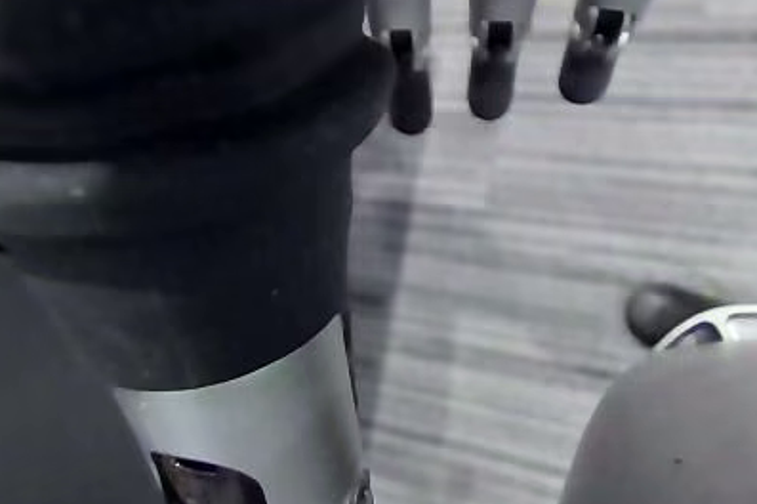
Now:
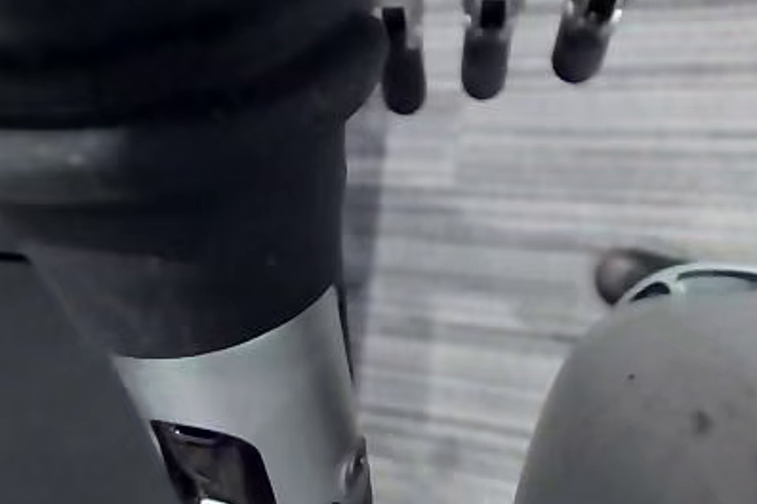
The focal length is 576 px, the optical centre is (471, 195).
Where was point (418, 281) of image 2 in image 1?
[443, 302]
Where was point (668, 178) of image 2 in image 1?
[706, 214]
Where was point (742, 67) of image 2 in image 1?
out of view
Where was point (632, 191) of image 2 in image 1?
[668, 225]
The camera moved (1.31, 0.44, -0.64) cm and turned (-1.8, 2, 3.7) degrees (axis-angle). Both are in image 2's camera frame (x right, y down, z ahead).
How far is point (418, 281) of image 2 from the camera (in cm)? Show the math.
Match in image 1: (443, 302)
Lens distortion: small
Corrected for the turn = (443, 302) rotated by (1.8, -2, -3.7) degrees = (429, 286)
Shift in x = 429 - 418 = 11 px
Pixels from centre = 429 - 471 = -42 px
Depth = (focal length · move right - pixels from centre · move ahead) / shift = (576 · 1.31 - (-42) · (-0.64)) / 11 = (754.56 - 26.88) / 11 = 727.68 / 11 = 66.2 cm
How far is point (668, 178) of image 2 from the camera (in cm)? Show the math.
Match in image 1: (706, 214)
Lens distortion: small
Corrected for the turn = (706, 214) rotated by (1.8, -2, -3.7) degrees = (683, 181)
Shift in x = 683 - 668 = 15 px
Pixels from centre = 683 - 471 = 212 px
Depth = (focal length · move right - pixels from centre · move ahead) / shift = (576 · 1.31 - 212 · (-0.64)) / 15 = (754.56 - (-135.68)) / 15 = 890.24 / 15 = 59.3 cm
